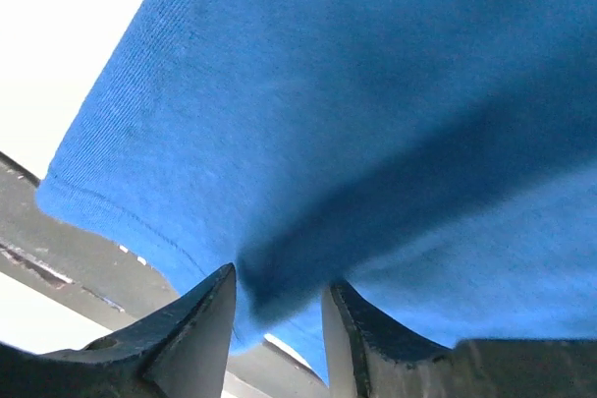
### Along the approach vector, what's the offset from the TCP to the blue cloth @ (395, 143) (cm)?
About 1.1 cm.

### Sideways, where's the blue cloth @ (395, 143) compared to the fingertips (cm)?
3.6 cm right.

